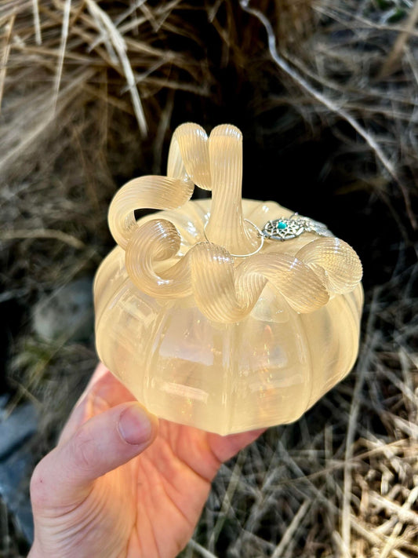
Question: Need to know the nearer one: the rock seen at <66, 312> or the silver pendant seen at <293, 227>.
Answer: The silver pendant.

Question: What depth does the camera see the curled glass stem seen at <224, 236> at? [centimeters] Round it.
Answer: 30cm.

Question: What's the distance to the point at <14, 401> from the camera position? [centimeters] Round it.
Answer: 48cm.

